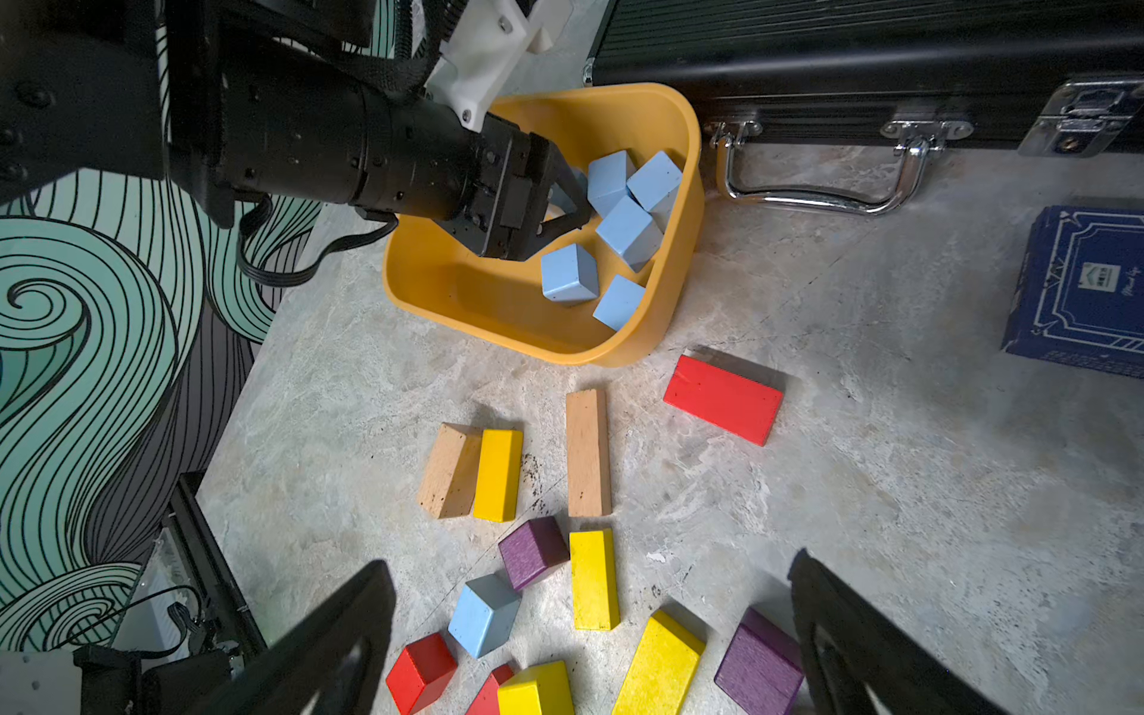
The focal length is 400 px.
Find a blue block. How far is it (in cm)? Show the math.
Position in the image: (482, 616)
Edges: (457, 605), (511, 626)
Span in pixels = sqrt((511 - 457)^2 + (626 - 605)^2) = 58 px
Real span ≈ 3.8 cm
Depth = focal length * real span / span in pixels = 400 * 3.8 / 58 = 26.2 cm
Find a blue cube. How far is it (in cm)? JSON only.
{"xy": [617, 306], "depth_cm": 25.0}
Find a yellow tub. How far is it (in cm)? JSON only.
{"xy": [482, 296], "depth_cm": 34.5}
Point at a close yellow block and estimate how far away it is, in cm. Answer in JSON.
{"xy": [669, 651], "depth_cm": 21.1}
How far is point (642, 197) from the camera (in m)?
0.260
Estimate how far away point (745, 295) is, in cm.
24.8
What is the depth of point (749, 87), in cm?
22.2
